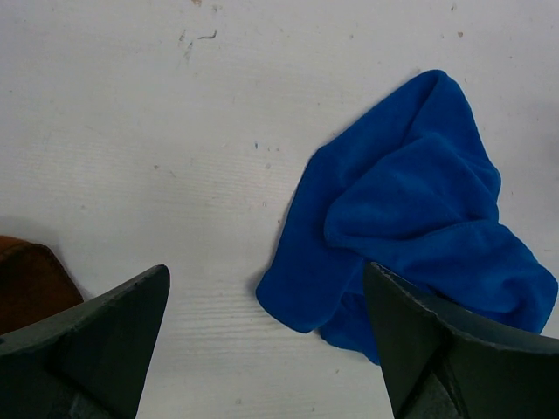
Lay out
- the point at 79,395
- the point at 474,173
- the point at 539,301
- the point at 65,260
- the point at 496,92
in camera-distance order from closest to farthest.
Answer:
the point at 79,395 < the point at 65,260 < the point at 539,301 < the point at 474,173 < the point at 496,92

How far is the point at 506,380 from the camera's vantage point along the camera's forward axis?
0.056 metres

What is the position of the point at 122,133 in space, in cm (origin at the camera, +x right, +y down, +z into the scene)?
(-11.6, -5.6, 24.1)

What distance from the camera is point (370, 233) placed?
0.256 m

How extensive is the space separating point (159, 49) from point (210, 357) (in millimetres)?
234

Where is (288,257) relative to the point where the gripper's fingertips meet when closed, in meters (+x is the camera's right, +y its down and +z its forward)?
(0.011, 0.011, 0.118)

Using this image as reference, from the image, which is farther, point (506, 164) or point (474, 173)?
point (506, 164)

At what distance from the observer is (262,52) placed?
0.903ft

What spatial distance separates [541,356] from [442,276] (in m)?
0.235

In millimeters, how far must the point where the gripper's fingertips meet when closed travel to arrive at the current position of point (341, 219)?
119

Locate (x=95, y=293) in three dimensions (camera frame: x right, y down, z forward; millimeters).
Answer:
(-131, 56, 233)

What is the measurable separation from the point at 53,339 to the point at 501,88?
434mm

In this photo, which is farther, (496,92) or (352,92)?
(496,92)

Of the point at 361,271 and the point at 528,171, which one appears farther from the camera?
the point at 528,171

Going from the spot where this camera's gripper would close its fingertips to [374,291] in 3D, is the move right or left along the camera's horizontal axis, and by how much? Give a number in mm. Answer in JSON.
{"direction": "right", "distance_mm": 43}

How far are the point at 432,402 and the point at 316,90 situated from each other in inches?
10.10

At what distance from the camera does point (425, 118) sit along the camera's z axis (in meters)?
0.306

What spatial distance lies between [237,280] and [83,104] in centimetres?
16.7

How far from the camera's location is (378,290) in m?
0.128

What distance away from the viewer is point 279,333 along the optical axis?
275 millimetres

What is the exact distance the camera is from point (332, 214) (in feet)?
0.847

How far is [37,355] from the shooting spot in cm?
6.7

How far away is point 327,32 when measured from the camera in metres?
0.295

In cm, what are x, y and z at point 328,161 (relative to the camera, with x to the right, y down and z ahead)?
(3.6, -4.2, 28.2)

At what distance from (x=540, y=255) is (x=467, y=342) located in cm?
39.4

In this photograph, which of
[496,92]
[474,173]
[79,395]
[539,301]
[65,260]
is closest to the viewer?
[79,395]

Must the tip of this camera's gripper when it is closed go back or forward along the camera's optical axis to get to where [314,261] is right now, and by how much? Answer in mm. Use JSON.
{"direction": "forward", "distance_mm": 115}
